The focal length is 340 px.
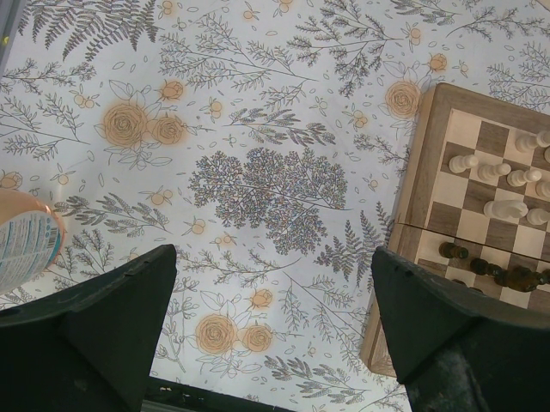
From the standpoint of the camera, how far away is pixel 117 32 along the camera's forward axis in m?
0.319

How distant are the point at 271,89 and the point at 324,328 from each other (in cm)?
24.4

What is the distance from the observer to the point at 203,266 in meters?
0.324

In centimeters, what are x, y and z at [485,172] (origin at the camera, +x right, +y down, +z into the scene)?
(20.2, -3.5, 32.0)

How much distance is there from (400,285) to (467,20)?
14.42 inches

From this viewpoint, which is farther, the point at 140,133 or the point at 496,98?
the point at 496,98

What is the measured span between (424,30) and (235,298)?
0.338 m

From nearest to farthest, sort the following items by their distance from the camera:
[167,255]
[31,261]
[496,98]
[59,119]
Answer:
1. [167,255]
2. [31,261]
3. [59,119]
4. [496,98]

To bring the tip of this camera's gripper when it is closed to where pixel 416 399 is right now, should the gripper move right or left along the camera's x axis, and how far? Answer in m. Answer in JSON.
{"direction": "right", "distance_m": 0.045}

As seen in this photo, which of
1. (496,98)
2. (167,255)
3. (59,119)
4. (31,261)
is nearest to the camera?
(167,255)

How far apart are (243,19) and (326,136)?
0.469 feet

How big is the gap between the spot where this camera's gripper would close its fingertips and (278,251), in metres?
0.183

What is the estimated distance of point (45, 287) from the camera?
12.21 inches

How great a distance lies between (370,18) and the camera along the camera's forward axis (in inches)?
13.48

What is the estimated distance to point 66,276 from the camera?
0.312 metres

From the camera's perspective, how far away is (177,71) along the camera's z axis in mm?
324

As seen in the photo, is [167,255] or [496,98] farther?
[496,98]

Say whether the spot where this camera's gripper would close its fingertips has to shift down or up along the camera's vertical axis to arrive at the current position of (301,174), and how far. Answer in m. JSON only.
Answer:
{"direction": "up", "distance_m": 0.054}

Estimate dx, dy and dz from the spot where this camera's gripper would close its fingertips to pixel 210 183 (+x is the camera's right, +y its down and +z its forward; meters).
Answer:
(-0.061, -0.044, 0.176)

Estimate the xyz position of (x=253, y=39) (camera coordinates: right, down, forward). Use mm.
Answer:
(-22, -168, 331)

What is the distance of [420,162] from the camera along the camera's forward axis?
32.1 centimetres

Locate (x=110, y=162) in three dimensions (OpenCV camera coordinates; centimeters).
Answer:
(-15.8, -4.4, 31.7)

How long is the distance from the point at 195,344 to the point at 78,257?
0.139 meters

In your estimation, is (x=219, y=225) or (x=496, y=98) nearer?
(x=219, y=225)

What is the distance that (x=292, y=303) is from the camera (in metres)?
0.332

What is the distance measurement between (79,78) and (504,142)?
1.369 ft

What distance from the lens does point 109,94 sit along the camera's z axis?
0.317 meters
